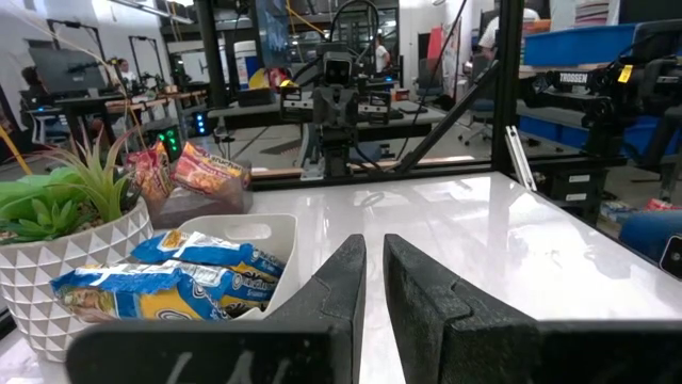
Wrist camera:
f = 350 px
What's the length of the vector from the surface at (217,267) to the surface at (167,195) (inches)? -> 15.2 inches
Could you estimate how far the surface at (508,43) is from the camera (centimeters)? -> 67.2 centimeters
